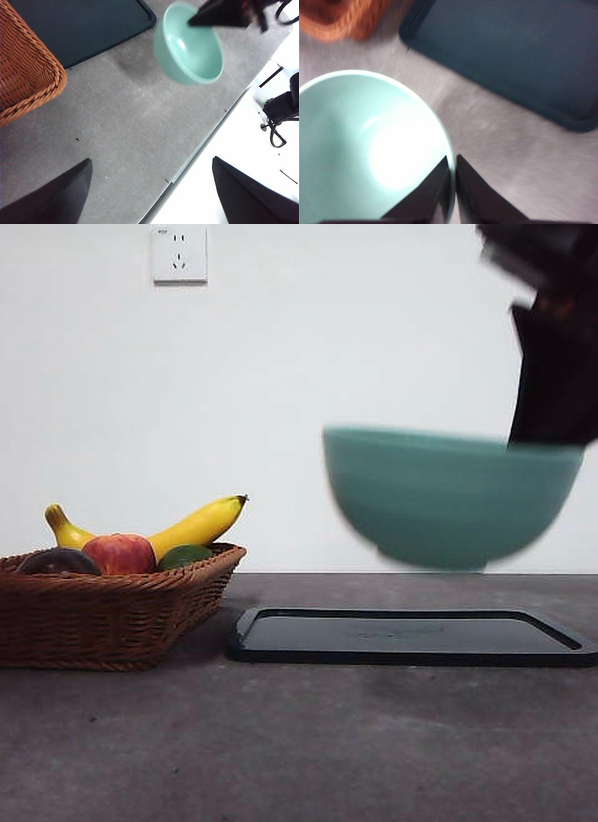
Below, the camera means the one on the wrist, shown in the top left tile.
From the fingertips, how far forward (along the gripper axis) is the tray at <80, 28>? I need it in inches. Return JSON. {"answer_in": 12.4}
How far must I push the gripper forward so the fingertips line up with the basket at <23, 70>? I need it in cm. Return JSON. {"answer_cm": 20.3}
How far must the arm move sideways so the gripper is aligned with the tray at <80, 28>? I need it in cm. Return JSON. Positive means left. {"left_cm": 13.4}
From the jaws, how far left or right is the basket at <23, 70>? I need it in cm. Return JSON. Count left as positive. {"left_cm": 18.7}
